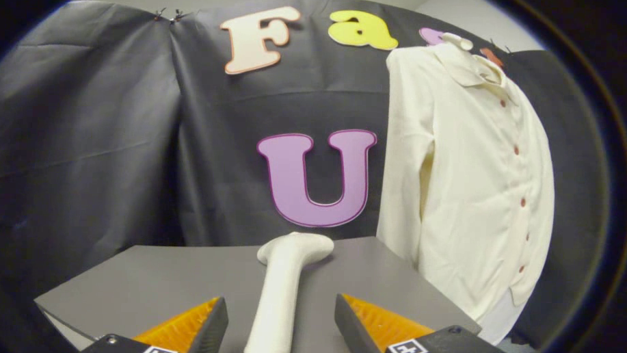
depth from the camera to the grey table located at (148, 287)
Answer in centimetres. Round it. around 19 centimeters
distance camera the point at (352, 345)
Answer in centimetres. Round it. around 9 centimeters
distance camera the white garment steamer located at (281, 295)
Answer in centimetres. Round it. around 15 centimeters
